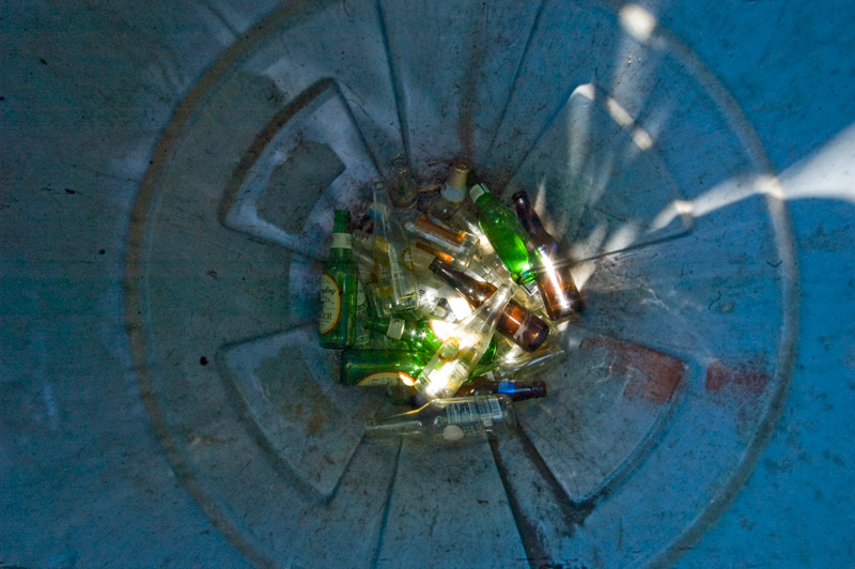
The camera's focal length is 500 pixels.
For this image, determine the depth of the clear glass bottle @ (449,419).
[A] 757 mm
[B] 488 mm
A
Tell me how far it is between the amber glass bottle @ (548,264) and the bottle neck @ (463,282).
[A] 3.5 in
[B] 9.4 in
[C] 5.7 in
C
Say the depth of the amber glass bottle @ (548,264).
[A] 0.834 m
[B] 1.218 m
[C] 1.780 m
A
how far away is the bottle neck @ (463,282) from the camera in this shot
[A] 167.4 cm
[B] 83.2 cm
B
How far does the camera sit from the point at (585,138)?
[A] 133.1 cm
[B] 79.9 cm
B
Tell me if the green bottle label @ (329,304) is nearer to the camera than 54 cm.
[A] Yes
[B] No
B
